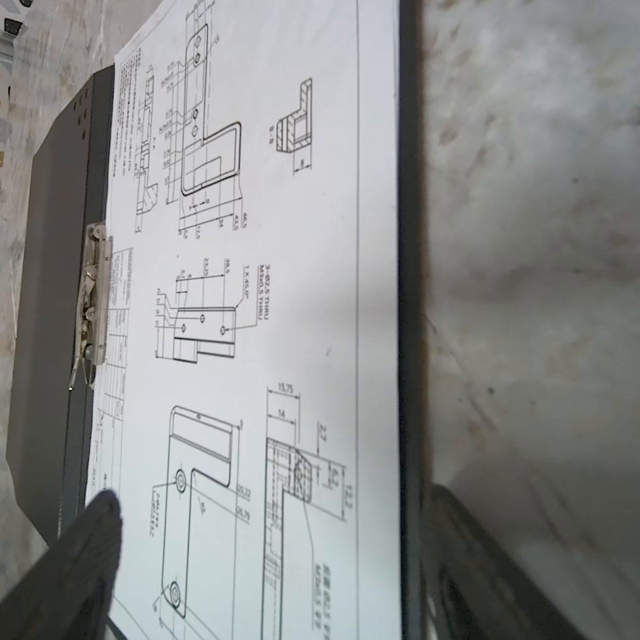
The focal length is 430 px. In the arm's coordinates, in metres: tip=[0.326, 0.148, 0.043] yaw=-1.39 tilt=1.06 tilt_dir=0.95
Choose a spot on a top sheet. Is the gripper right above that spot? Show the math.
Top sheet: at (266, 283)
Spot straight below the gripper: (354, 487)
Gap right in the image ≈ -0.034 m
Gap up in the image ≈ 0.054 m
Image right, in the arm's axes = (cos(yaw), sin(yaw)) = (cos(-1.39), sin(-1.39)) = (0.180, -0.984)
Image up, in the arm's axes = (-sin(yaw), cos(yaw)) = (0.984, 0.180)
Move = gap right × image right + gap up × image up = -0.034 × (0.180, -0.984) + 0.054 × (0.984, 0.180) = (0.047, 0.043) m
New position = tip + move = (0.326, 0.148) + (0.047, 0.043) = (0.373, 0.191) m
Length of the move = √(0.047² + 0.043²) = 0.064 m
Lined up (within 0.02 m)? 0.064 ≥ 0.02, so no
